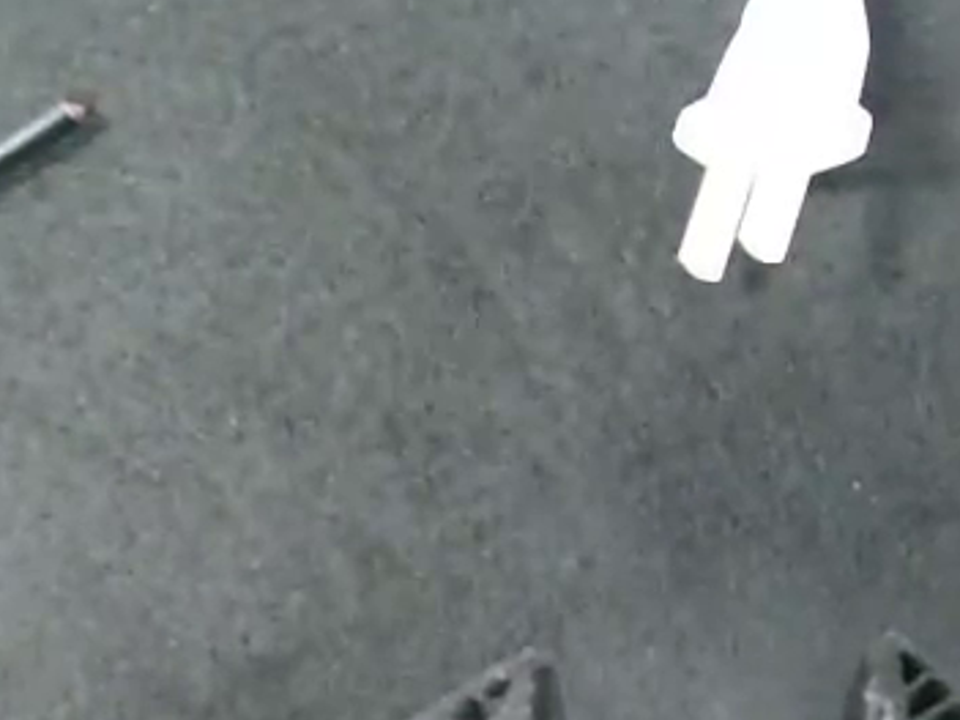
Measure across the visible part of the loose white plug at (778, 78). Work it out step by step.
Physical span ≈ 1.9 cm
Edge pixels: (727, 50), (870, 130)
Span in the image = √((870 - 727)² + (130 - 50)²) = 164 px
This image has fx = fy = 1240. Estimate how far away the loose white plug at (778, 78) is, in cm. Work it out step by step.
Depth = focal length · physical span / span in the image = 1240 · 1.9 / 164 = 14.4 cm
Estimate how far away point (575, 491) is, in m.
0.154
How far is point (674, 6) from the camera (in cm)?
15.3
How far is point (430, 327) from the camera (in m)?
0.158
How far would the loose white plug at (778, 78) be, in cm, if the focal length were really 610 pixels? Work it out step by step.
Depth = focal length · physical span / span in the image = 610 · 1.9 / 164 = 7.1 cm
